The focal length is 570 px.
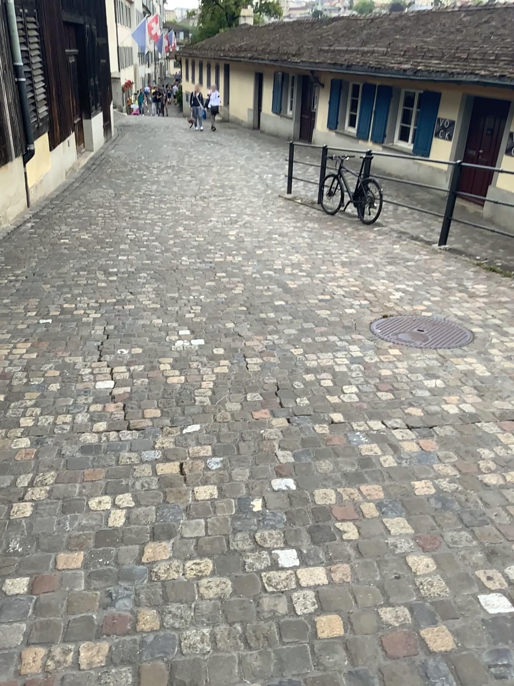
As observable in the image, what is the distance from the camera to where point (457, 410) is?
2963 millimetres

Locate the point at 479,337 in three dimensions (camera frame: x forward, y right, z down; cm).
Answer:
(404, 159, 2)

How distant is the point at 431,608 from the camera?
1.76m

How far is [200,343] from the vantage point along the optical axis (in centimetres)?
384

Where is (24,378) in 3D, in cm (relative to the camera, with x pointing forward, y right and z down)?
(330, -135, 25)

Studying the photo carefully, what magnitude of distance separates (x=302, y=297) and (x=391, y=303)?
0.73 m

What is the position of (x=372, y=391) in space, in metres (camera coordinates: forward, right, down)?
(3.18, 0.65, 0.31)

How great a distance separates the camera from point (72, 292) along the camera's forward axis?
465 centimetres

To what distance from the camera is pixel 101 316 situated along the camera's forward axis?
423 centimetres

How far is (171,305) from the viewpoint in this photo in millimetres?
4449

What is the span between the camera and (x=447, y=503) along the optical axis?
2.23 metres

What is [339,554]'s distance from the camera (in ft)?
6.48

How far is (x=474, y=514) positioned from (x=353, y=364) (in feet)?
4.86

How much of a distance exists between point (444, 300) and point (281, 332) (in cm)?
168

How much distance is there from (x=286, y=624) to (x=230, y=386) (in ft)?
5.41

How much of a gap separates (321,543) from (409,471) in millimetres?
609

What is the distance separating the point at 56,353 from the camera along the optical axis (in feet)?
11.9

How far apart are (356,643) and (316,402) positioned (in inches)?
59.3
